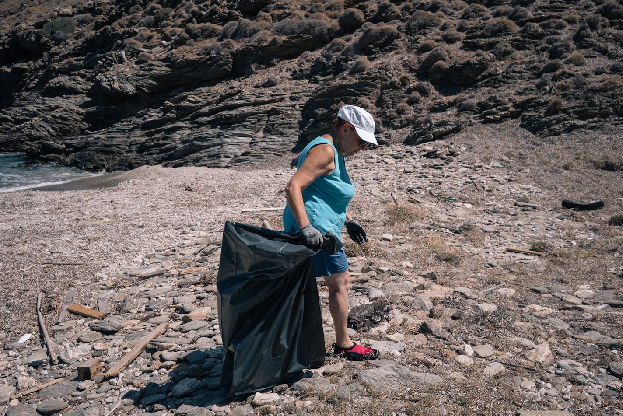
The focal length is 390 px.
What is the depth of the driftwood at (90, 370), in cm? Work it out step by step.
Edges: (76, 368), (101, 368)
Actual span ≈ 18.6 cm
Span in pixels = 101 - 76 = 25 px
Distance from the camera = focal length · actual span / span in pixels = 390 · 18.6 / 25 = 290.2 cm
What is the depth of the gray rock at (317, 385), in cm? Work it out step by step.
Edges: (291, 386), (337, 386)
Actual span ≈ 30.8 cm
Span in pixels = 337 - 291 = 46 px
Distance from the camera = focal length · actual span / span in pixels = 390 · 30.8 / 46 = 261.1 cm
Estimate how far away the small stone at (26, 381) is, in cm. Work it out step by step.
Edges: (16, 382), (35, 382)
Actual span ≈ 14.9 cm
Span in pixels = 35 - 16 = 19 px
Distance from the camera = focal length · actual span / span in pixels = 390 · 14.9 / 19 = 305.8 cm
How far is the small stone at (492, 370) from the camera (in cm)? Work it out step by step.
Edges: (483, 373), (503, 365)
Actual span ≈ 16.1 cm
Span in pixels = √((503 - 483)² + (373 - 365)²) = 22 px
Distance from the camera = focal length · actual span / span in pixels = 390 · 16.1 / 22 = 285.4 cm
